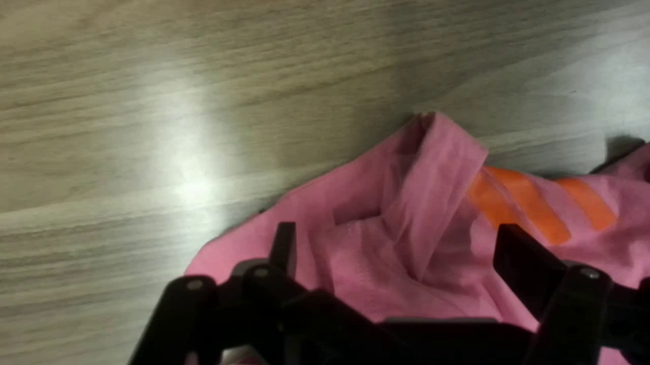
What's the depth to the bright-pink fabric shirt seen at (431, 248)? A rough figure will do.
159 millimeters.
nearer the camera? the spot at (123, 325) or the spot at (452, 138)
The spot at (452, 138).
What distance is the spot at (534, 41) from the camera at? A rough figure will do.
180 millimeters.
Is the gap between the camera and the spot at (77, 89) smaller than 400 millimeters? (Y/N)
Y.
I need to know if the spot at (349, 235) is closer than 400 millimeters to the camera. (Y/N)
Y.
